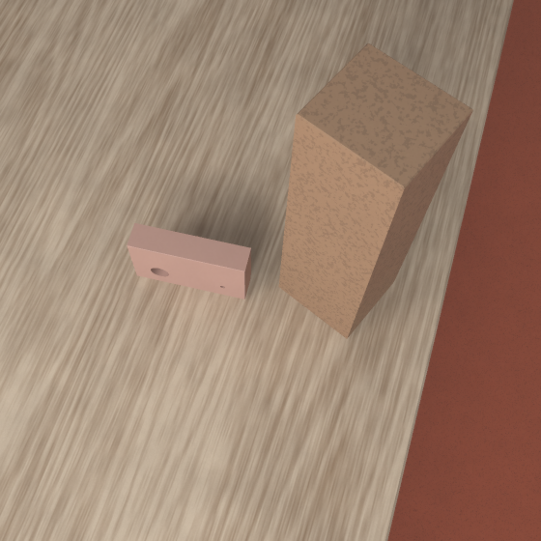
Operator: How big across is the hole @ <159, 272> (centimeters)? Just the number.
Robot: 1.6
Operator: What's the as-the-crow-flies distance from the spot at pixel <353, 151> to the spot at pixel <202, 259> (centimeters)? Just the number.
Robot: 21.3
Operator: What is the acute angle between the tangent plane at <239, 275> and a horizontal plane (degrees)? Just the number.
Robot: 89
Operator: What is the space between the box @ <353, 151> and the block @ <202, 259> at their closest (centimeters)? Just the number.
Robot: 2.6
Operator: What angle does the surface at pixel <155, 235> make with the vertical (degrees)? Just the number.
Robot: 90
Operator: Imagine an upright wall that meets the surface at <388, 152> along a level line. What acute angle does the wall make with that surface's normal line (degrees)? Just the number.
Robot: 0
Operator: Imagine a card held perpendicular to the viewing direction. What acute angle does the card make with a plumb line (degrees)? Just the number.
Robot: 65
